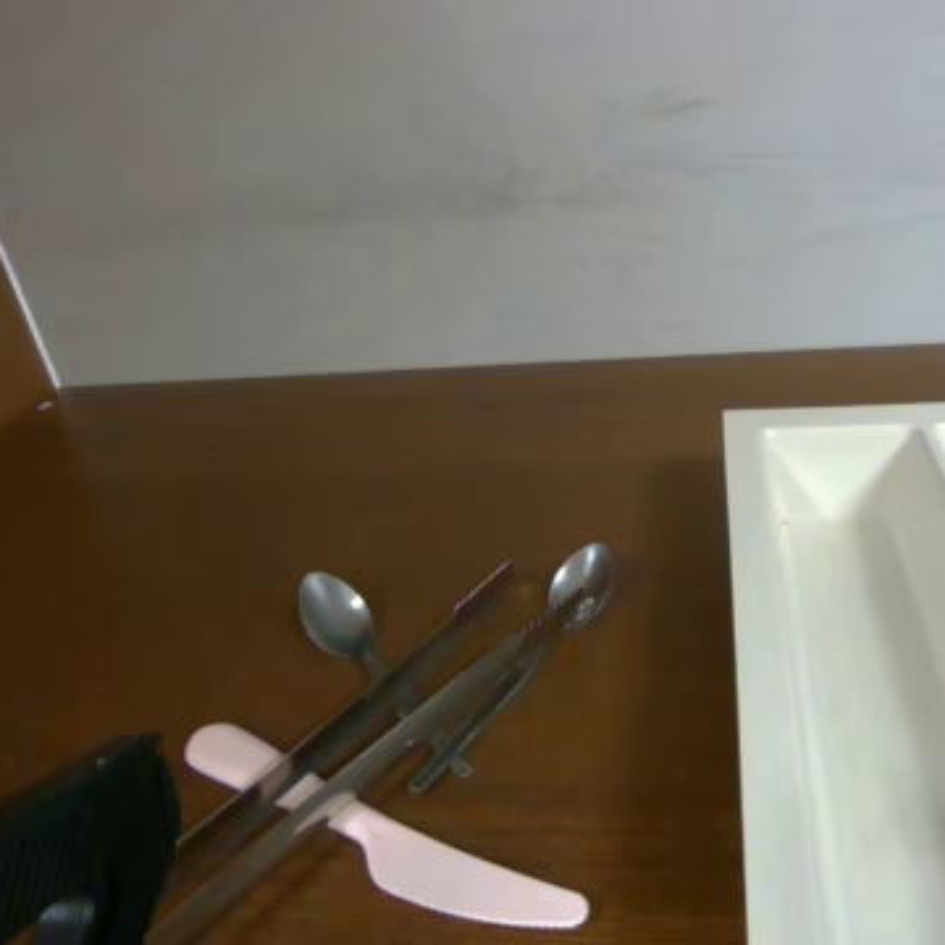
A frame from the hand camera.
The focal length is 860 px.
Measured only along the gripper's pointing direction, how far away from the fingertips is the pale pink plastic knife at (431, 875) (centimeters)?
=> About 11.6 centimeters.
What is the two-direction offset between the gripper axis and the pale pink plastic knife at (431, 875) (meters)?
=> Move 0.048 meters left and 0.162 meters down.
